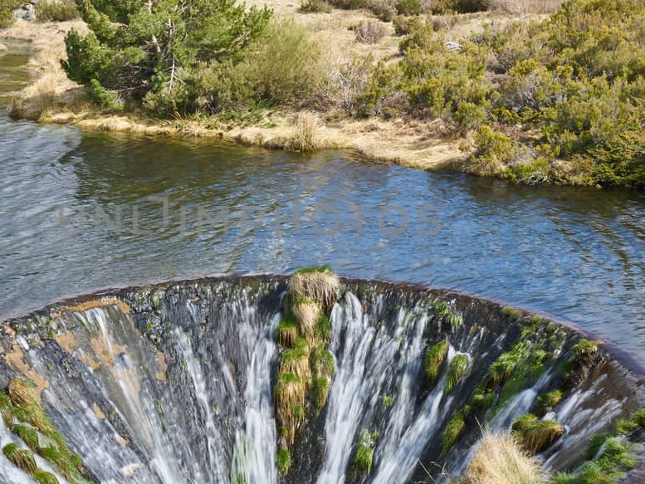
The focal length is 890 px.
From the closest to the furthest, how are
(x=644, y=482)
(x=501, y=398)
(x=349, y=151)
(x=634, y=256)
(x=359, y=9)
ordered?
(x=644, y=482), (x=501, y=398), (x=634, y=256), (x=349, y=151), (x=359, y=9)

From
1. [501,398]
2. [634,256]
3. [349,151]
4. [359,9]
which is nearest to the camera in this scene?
[501,398]

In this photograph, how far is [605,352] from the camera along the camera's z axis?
1058 cm

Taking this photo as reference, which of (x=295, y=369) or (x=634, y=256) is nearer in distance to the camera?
(x=295, y=369)

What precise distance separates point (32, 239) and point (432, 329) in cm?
804

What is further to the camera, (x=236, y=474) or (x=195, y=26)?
(x=195, y=26)

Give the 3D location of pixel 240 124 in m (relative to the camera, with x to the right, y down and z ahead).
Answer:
(-2.44, -3.47, 26.03)

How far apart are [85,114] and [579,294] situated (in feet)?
62.8

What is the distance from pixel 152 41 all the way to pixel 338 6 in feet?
50.5

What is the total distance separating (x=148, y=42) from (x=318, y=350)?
57.8 ft

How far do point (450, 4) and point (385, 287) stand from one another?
26.3m

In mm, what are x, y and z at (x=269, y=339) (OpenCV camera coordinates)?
(-726, 1306, 11978)

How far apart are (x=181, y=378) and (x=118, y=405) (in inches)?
39.6

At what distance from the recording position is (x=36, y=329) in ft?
35.9

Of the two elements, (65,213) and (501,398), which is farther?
(65,213)

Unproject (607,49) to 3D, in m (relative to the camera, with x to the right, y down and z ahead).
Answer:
(7.72, -5.27, 24.80)

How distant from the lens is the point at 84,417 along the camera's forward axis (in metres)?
10.2

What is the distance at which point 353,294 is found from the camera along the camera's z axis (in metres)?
12.4

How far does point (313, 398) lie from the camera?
1134 cm

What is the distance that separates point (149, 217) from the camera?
17693 mm

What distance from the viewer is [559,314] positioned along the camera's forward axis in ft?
41.4

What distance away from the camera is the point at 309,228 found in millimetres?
16930

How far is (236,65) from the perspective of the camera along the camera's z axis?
88.1ft
